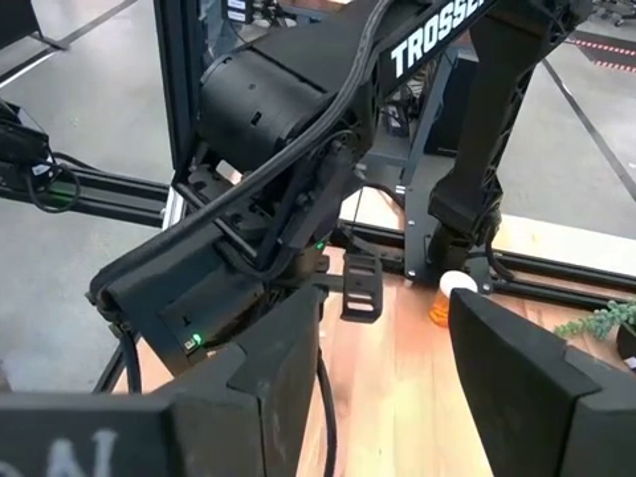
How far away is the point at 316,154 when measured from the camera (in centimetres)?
18.7

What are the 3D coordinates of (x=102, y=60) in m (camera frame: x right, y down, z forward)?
(-1.425, -1.185, 2.906)

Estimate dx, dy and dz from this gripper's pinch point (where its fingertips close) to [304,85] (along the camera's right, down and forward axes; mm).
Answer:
(-23, -86, 82)

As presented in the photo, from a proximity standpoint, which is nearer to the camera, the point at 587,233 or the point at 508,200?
the point at 587,233

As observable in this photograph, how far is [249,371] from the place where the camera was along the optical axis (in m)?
0.066

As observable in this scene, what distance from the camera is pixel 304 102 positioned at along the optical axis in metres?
0.184

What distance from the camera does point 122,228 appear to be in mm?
1783

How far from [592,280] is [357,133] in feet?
1.987

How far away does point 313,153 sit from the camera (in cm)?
18.7

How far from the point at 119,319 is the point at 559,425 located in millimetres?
197

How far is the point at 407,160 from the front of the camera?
90.44 inches

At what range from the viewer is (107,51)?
3.030 meters

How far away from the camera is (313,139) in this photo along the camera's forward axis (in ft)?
0.592

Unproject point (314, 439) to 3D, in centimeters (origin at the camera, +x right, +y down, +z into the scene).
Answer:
(-0.2, 18.9, 40.4)

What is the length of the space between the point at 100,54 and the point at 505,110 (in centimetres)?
326.3

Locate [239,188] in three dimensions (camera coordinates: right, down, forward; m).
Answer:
(-0.033, -0.021, 0.184)

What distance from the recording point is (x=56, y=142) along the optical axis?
221.4 cm

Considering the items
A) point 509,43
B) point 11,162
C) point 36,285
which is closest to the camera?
point 509,43

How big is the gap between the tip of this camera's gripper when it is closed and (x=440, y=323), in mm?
480

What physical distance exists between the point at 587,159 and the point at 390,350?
8.546 ft

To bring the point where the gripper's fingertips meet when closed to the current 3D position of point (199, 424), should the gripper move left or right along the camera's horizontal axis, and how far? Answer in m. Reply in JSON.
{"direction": "left", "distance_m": 0.029}

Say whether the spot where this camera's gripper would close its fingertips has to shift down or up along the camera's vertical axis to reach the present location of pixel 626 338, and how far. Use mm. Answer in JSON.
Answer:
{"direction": "down", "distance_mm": 111}

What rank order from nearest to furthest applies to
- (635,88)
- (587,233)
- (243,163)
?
(243,163) → (587,233) → (635,88)

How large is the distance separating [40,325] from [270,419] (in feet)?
5.421

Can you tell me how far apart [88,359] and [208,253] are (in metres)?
1.378

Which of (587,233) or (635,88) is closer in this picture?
(587,233)
